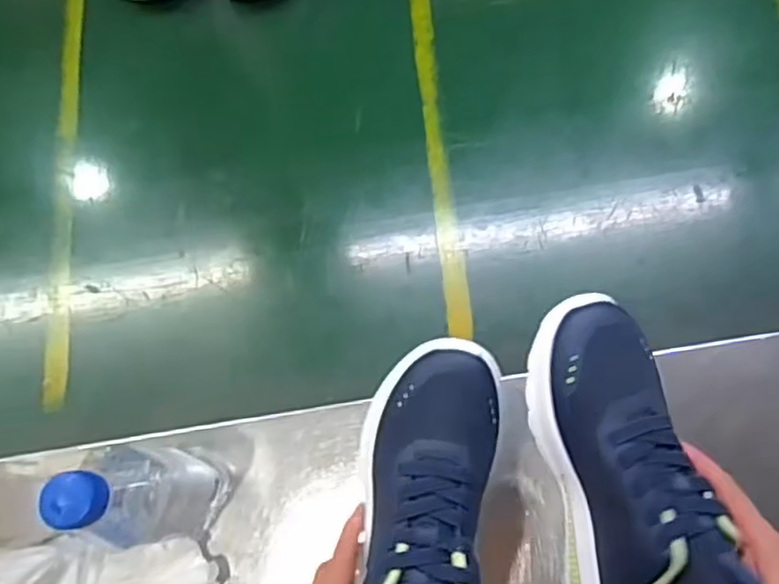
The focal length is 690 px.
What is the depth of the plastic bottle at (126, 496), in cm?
45.9
